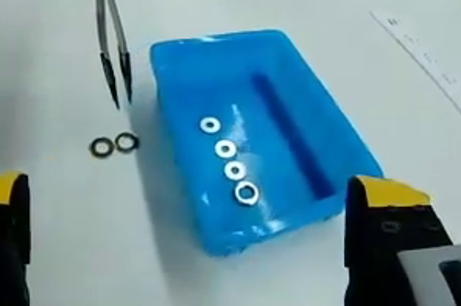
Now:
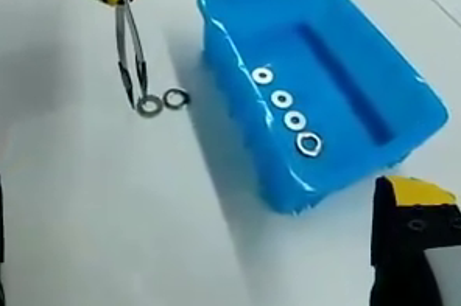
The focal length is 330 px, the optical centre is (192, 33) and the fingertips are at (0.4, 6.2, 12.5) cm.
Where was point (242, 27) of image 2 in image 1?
[193, 78]
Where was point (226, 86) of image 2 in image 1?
[173, 133]
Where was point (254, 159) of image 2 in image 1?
[190, 205]
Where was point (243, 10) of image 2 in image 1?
[195, 61]
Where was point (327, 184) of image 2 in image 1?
[259, 232]
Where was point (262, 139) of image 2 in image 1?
[199, 187]
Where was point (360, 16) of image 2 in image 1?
[309, 72]
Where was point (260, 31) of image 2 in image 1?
[212, 82]
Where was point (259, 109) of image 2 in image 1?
[201, 158]
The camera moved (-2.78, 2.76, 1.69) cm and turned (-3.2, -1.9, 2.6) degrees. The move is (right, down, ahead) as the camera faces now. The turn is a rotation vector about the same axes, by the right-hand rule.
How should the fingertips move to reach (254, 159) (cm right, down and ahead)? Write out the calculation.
In image 1: (190, 205)
Lens distortion: too large to triangulate
Depth by eye: about 19.3 cm
Right of the camera: about 3.9 cm
Down from the camera: about 7.9 cm
From the fingertips = (right, down, depth) - fingertips = (3.9, 7.9, 19.3) - (0.4, 6.2, 12.5) = (3.5, 1.7, 6.8) cm
Between the fingers? no
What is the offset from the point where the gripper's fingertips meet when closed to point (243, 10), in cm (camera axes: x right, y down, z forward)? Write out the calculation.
In image 1: (195, 61)
Lens distortion: small
Without the rotation = (195, 61) rotated by (3.2, 1.9, -2.6) degrees = (207, 42)
Disparity in x = 207 - 243 = -36 px
Pixels from centre = 207 - 192 = 15 px
Depth = (focal length * move right - pixels from centre * move ahead) / disparity = (330 * (-2.78) - 15 * 1.69) / (-36) = (-917.4 - 25.35) / (-36) = -942.75 / (-36) = 26.2 cm
Right of the camera = (x - centre x) * depth / focal length = (243 - 192) * 26.2 / 330 = 4.0 cm
Down from the camera = (y - centre y) * depth / focal length = (10 - 33) * 26.2 / 330 = -1.8 cm
From the fingertips = (right, down, depth) - fingertips = (4.0, -1.8, 26.2) - (0.4, 6.2, 12.5) = (3.6, -8.0, 13.7) cm
Between the fingers? no
